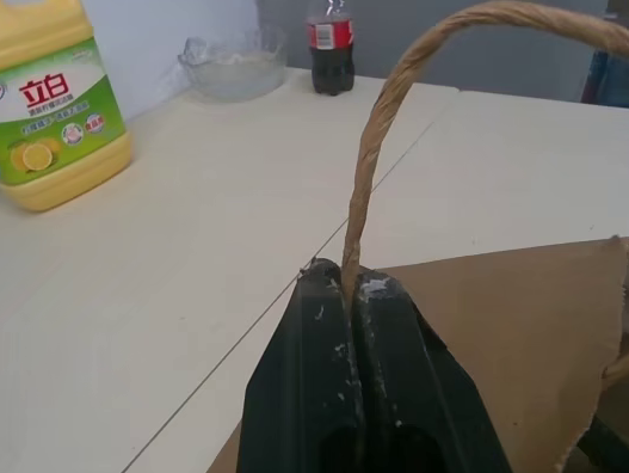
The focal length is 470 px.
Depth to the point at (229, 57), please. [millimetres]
Around 761 millimetres.
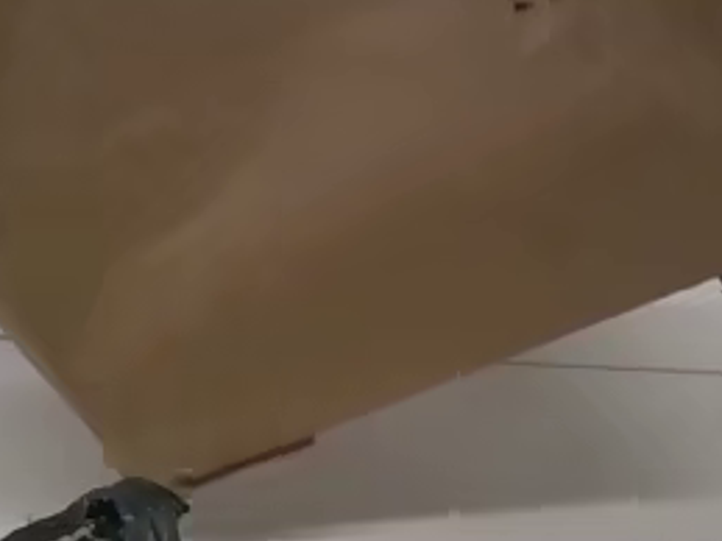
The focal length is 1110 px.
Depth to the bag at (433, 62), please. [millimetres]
Around 233 millimetres.
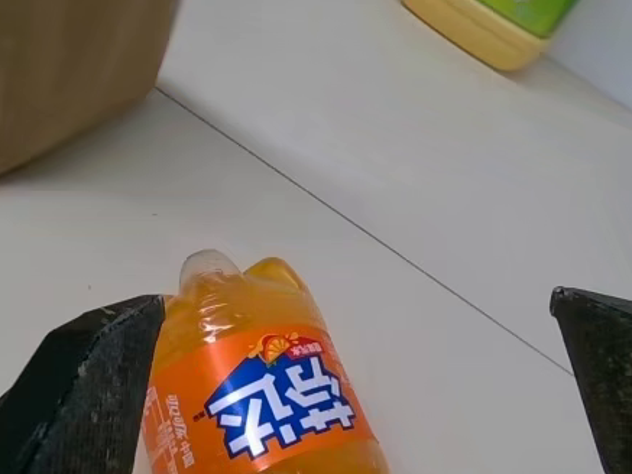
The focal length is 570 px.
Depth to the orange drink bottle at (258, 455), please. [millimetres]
Around 135 millimetres.
